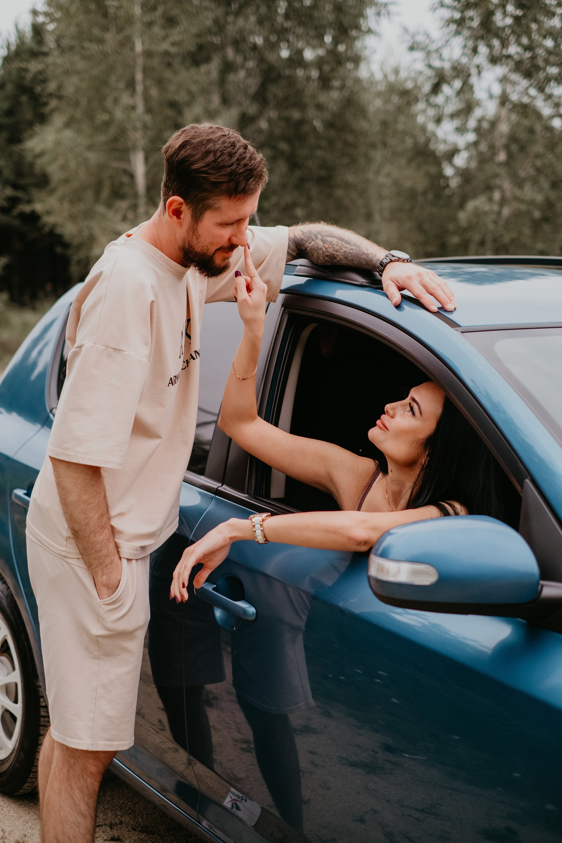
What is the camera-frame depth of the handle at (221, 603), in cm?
239.4
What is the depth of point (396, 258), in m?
2.378
